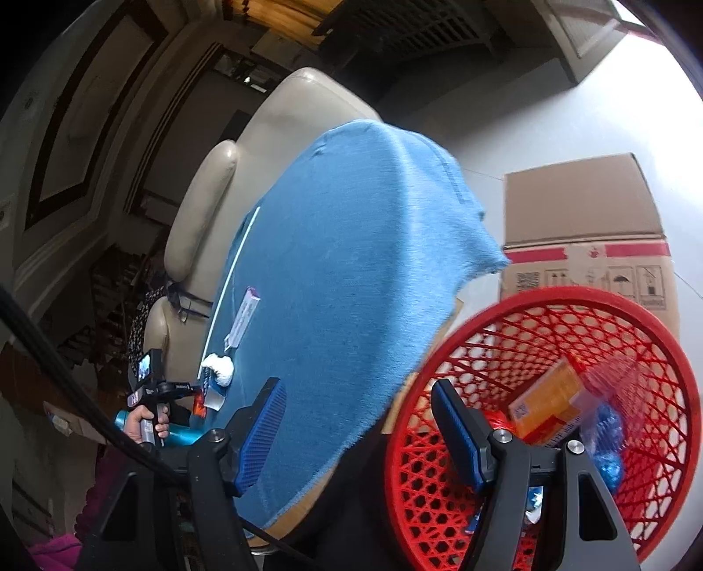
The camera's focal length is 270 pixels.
nearer of the point at column 413, row 404 and the point at column 241, row 92 ... the point at column 413, row 404
farthest of the point at column 418, row 178 and the point at column 444, row 120 ... the point at column 444, row 120
est. distance the point at column 425, row 192 to the point at column 418, row 178 ... 18 mm
the point at column 344, row 164 distance to camera ... 338 mm
the point at column 475, row 386 camera depth ... 222 mm
